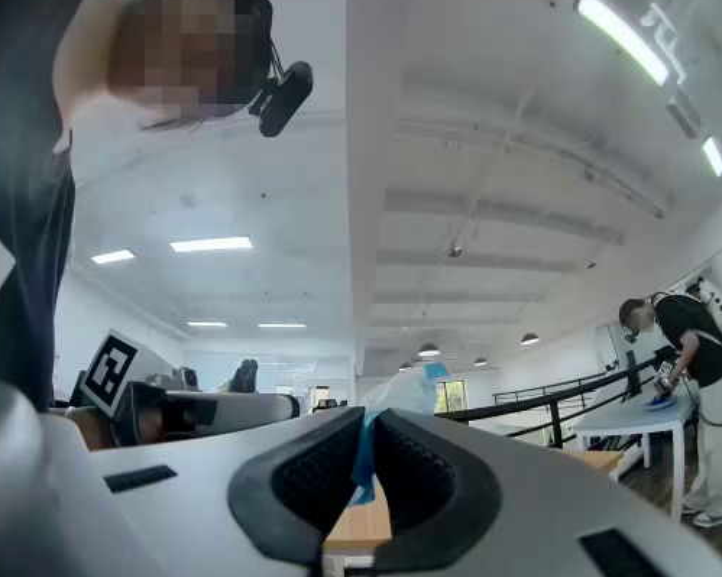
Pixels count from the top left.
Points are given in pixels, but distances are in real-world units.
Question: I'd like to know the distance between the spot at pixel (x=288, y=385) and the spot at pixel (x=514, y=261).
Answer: Approximately 6.79 metres.

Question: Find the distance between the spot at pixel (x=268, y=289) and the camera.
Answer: Roughly 5.35 metres.

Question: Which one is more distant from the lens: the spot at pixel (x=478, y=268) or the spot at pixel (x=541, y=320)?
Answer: The spot at pixel (x=541, y=320) is further.

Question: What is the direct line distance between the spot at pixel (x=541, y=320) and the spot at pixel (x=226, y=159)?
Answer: Somewhere around 8.63 metres.

